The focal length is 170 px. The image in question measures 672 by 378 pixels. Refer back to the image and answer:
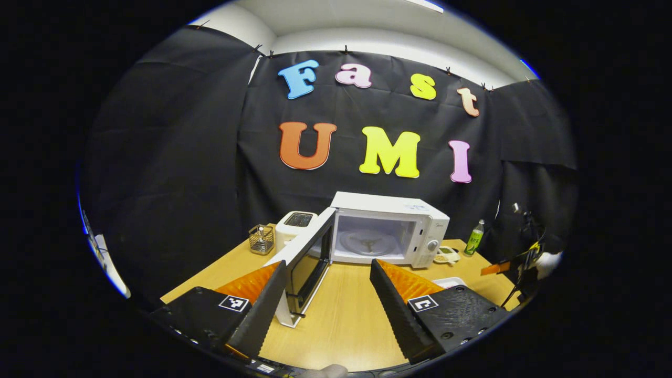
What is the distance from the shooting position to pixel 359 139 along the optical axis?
825 mm

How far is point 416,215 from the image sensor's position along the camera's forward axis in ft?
1.548

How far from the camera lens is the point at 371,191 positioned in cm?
84.9

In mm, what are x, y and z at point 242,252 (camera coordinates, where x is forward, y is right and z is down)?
(507, -334, 253)

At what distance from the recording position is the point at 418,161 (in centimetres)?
82.7

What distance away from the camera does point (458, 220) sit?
32.05 inches

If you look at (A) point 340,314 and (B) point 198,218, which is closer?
(A) point 340,314

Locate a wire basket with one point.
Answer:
(261, 239)

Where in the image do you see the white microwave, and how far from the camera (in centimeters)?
(391, 228), 67.7 centimeters

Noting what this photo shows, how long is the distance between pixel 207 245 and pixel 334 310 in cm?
75.4

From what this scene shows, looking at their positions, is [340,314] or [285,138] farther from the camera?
[285,138]

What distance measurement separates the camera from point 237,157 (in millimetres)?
809

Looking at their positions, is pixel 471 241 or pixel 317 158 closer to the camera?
pixel 471 241

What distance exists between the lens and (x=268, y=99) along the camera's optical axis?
784 millimetres

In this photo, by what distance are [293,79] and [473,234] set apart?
51.84 inches

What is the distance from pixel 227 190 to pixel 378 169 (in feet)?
2.674

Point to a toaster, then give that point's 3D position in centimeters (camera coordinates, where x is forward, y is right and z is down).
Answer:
(296,223), at (52.6, -12.3, 11.7)

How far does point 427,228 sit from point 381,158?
499 millimetres

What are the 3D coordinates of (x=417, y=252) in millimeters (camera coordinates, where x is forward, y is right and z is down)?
(495, 284, 238)

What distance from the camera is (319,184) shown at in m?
0.839
